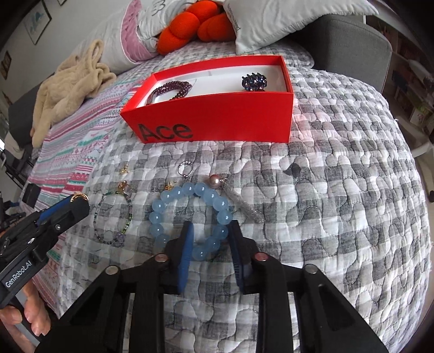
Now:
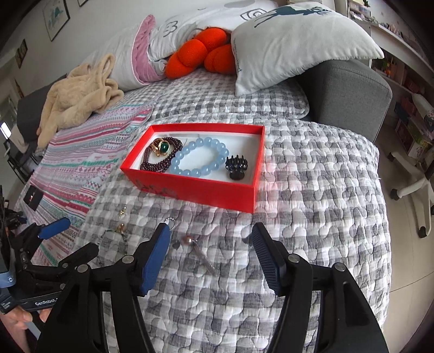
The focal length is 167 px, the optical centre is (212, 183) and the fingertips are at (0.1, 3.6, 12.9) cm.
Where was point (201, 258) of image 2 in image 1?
[236, 202]
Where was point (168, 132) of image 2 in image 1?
[173, 77]
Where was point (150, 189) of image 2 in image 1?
[157, 136]
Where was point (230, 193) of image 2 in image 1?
[263, 111]
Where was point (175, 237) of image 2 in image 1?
[195, 182]
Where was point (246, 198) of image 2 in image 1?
[282, 117]
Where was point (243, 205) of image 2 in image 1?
[277, 130]
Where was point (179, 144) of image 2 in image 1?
[188, 84]
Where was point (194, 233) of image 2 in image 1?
[220, 172]
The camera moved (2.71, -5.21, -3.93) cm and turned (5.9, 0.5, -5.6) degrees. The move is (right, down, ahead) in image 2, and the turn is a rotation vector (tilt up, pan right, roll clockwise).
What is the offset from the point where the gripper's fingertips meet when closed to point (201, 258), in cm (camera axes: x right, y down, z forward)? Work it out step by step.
In image 1: (236, 202)
Lens distortion: too large to triangulate
Depth by eye ≈ 17.0 cm
Right of the camera ≈ -1.2 cm
Down from the camera ≈ 8.3 cm
From the fingertips = (right, down, depth) − fingertips = (-1.2, 8.3, 17.0) − (0.1, 3.6, 12.9) = (-1.3, 4.7, 4.1) cm
Between the fingers? no
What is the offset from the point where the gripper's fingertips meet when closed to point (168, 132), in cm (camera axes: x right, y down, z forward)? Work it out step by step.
In image 1: (173, 77)
Lens distortion: too large to triangulate
Depth by eye ≈ 25.0 cm
Right of the camera ≈ -6.9 cm
Down from the camera ≈ -8.1 cm
From the fingertips = (right, down, depth) − fingertips = (-6.9, -8.1, 25.0) − (0.1, 3.6, 12.9) = (-7.0, -11.7, 12.1) cm
Between the fingers? no
